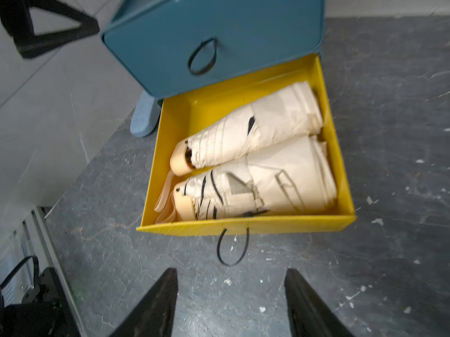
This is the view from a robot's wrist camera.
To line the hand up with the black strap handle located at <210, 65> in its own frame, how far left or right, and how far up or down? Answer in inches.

left: 1.0 in / up: 3.5 in

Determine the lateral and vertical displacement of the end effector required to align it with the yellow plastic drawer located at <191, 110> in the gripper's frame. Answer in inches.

left: 2.8 in / up: 1.3 in

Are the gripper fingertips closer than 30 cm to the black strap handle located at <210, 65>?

yes

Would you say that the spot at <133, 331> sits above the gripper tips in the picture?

no

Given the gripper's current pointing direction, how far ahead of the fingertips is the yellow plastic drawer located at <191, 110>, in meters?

0.235 m

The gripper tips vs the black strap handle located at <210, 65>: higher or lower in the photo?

lower

